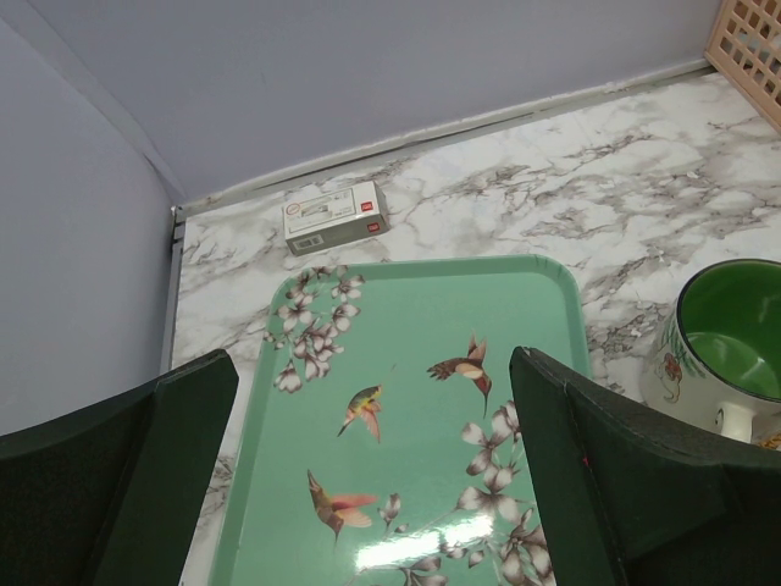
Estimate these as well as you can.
Input: Would the gripper have to move left or right to meet the small box seen at [350, 214]?
[A] left [B] right
Output: A
Input: Would the gripper have to move left or right to meet the green mug seen at [738, 311]?
[A] left [B] right
Output: B
Input: How far is the green mug seen at [738, 311] beyond where the jaws currently end, along the gripper axis?
[A] 5.4 inches [B] 11.6 inches [C] 24.8 inches [D] 2.5 inches
Output: A
Input: What forward distance along the gripper's pointing direction separates the fingertips from the small box seen at [350, 214]?
[A] 21.6 inches [B] 12.8 inches
Output: B
